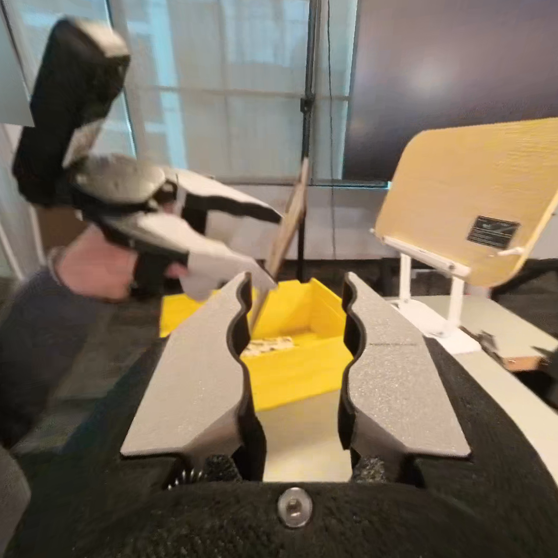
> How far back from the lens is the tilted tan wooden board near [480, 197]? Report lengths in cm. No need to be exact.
~46 cm
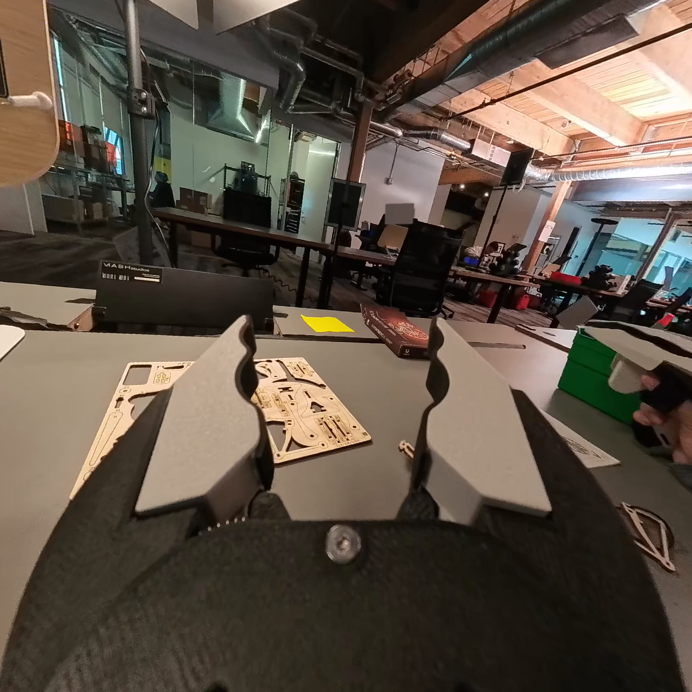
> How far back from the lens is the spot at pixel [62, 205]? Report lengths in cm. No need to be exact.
~415 cm
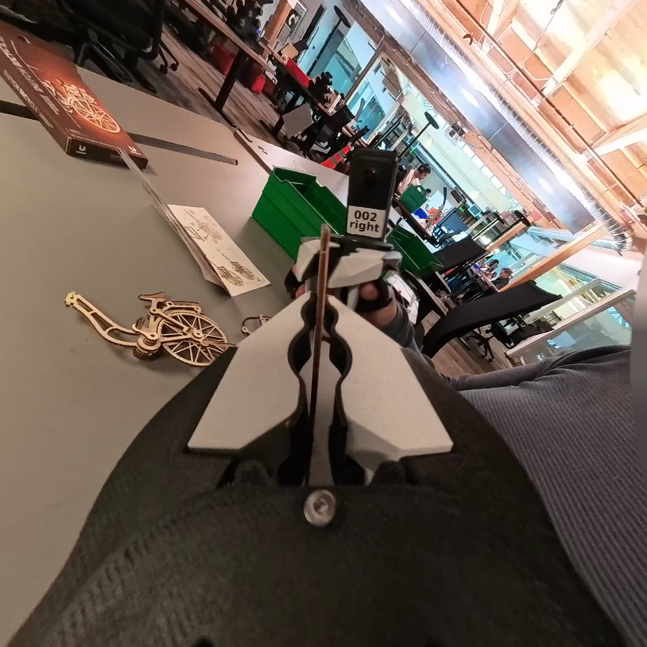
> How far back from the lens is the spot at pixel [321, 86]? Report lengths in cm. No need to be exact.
~381 cm
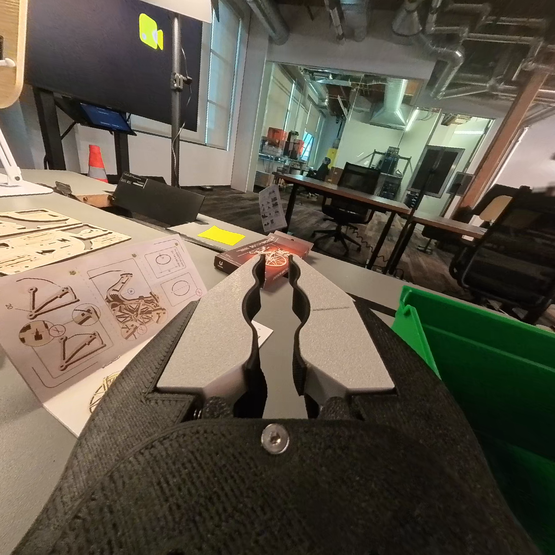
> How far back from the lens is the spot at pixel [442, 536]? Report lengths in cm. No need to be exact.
~4 cm
